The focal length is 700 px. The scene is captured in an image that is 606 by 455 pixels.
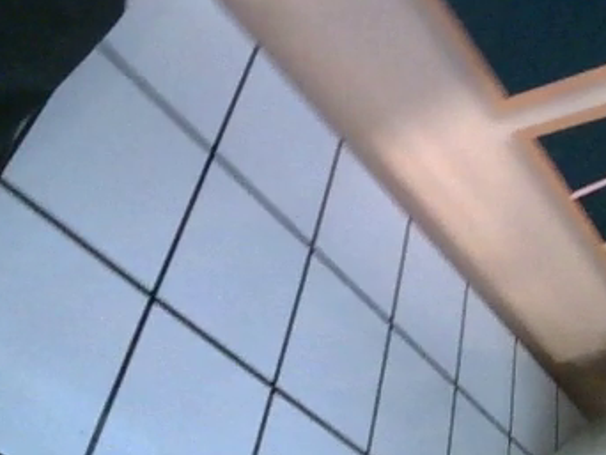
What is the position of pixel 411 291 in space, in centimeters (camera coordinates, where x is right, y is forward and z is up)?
(8.5, 55.7, -4.9)

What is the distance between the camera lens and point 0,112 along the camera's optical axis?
26.1cm

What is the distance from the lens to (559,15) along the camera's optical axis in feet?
1.41

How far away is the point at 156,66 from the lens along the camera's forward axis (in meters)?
0.39

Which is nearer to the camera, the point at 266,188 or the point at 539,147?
the point at 266,188

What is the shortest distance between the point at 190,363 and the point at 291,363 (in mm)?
82

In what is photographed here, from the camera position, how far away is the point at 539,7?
16.91 inches

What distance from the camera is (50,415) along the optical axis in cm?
29.8

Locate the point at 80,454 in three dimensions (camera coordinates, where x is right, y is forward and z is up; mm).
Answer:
(-97, 306, -99)

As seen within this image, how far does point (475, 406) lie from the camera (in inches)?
23.65

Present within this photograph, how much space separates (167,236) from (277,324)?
3.74 inches

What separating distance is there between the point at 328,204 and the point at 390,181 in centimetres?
9.0

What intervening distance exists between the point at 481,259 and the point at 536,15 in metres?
0.26

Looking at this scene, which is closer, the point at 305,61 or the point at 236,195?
the point at 236,195

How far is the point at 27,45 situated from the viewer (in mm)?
270

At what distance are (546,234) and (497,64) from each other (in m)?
0.18

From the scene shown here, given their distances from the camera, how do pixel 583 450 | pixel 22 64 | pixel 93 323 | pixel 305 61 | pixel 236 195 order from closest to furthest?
pixel 22 64, pixel 93 323, pixel 236 195, pixel 305 61, pixel 583 450

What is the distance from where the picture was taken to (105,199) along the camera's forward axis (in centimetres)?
34.3

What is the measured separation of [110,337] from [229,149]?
0.475 feet

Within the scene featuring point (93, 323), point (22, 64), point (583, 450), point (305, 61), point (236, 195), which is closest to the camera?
point (22, 64)

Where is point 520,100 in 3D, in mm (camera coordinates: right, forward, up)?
(150, 490, 89)

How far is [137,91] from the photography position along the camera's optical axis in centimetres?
37.5

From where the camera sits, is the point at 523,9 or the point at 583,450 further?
the point at 583,450
